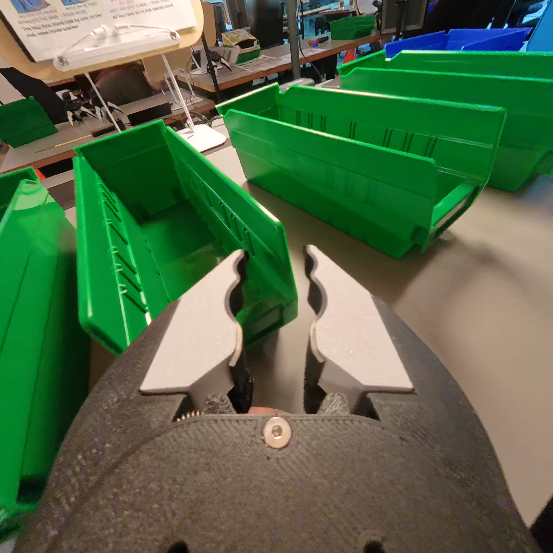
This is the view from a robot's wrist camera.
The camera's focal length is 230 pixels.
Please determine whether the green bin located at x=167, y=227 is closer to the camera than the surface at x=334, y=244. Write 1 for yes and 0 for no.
0
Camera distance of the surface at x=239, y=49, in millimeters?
approx. 1673 millimeters
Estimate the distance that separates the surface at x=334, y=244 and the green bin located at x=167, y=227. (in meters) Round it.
approx. 0.22 meters
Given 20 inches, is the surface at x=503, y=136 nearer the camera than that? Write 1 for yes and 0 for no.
1
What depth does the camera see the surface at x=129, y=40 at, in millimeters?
approx. 414 millimeters
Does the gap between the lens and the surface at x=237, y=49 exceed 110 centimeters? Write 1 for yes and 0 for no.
1
